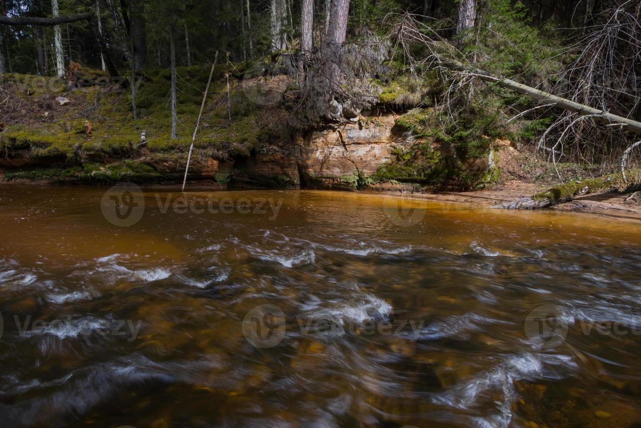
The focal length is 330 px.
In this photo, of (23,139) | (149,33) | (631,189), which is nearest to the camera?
(631,189)

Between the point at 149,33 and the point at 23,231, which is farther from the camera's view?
the point at 149,33

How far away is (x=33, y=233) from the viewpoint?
13.8 ft

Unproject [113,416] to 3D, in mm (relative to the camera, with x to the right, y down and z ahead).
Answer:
(-1031, 1008, 1547)

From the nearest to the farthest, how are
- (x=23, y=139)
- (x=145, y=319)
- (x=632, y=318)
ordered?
1. (x=145, y=319)
2. (x=632, y=318)
3. (x=23, y=139)

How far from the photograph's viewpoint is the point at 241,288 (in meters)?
3.06

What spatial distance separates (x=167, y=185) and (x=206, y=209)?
3.59 m

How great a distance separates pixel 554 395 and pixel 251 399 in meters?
1.67

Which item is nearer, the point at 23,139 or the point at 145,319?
the point at 145,319

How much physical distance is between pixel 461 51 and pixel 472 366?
842 cm

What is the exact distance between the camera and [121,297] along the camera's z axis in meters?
2.68

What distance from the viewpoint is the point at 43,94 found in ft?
38.5

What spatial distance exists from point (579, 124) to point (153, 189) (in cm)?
1067

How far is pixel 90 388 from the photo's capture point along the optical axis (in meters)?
1.69

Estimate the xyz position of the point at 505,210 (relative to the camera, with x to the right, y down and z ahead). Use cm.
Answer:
(364, -6, 675)

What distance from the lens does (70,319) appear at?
2.29 metres

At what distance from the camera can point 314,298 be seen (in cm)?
293

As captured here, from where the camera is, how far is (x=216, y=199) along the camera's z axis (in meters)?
7.31

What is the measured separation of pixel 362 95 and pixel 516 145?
473 centimetres

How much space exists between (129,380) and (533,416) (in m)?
2.16

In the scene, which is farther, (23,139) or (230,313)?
(23,139)

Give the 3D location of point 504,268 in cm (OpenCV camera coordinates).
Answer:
(202, 61, 376)

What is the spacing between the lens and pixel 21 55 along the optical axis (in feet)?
70.8
